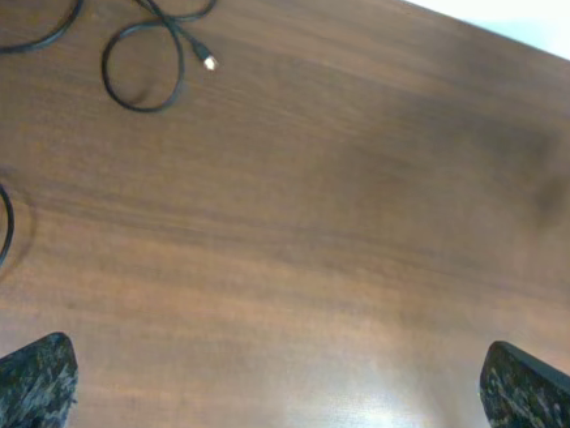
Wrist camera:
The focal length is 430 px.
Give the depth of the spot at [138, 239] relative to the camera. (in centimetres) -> 48.1 centimetres
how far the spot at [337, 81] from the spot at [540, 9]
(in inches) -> 13.0 inches
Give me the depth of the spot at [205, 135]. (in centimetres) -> 52.0 centimetres
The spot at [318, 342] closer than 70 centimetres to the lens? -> yes
